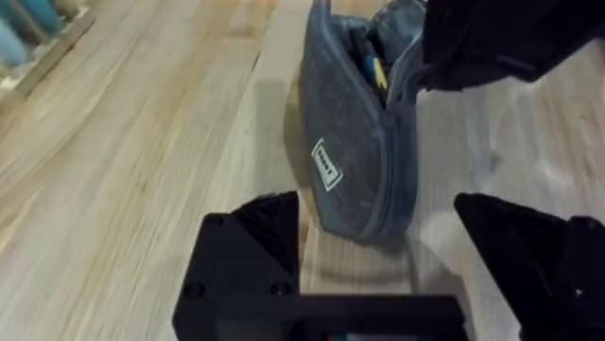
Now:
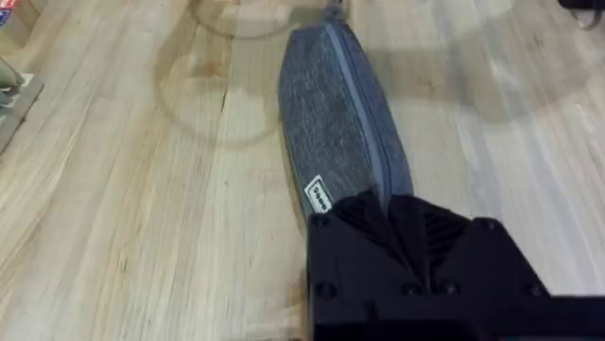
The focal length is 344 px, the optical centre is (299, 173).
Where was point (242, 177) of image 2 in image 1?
[261, 130]
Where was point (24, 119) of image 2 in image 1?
[72, 47]
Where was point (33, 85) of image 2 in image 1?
[86, 18]
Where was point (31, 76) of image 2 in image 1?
[86, 9]
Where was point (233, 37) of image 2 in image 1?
[274, 7]
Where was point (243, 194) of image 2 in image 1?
[260, 144]
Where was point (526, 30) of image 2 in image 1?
hidden
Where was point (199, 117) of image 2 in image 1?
[231, 72]
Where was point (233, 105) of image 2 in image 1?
[264, 67]
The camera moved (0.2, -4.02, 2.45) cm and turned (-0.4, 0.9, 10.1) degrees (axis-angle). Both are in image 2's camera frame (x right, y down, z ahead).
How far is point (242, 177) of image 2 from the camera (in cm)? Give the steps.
In image 1: (261, 130)
Lens distortion: small
With the camera's turn undone = (261, 130) rotated by (0.4, -0.9, -10.1) degrees = (248, 135)
Parallax in y = 135 - 177 = -42 px
Pixels from centre = 135 - 173 = -38 px
Depth = (focal length · move down - pixels from centre · move ahead) / parallax = (344 · (-4.02) - (-38) · 2.45) / (-42) = (-1382.88 - (-93.1)) / (-42) = -1289.78 / (-42) = 30.7 cm
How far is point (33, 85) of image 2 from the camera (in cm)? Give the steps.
In image 1: (86, 18)
Lens distortion: small
With the camera's turn undone = (86, 18) rotated by (0.4, -0.9, -10.1) degrees = (53, 54)
Parallax in y = 54 - 85 = -31 px
Pixels from centre = 54 - 173 = -119 px
Depth = (focal length · move down - pixels from centre · move ahead) / parallax = (344 · (-4.02) - (-119) · 2.45) / (-31) = (-1382.88 - (-291.55)) / (-31) = -1091.33 / (-31) = 35.2 cm
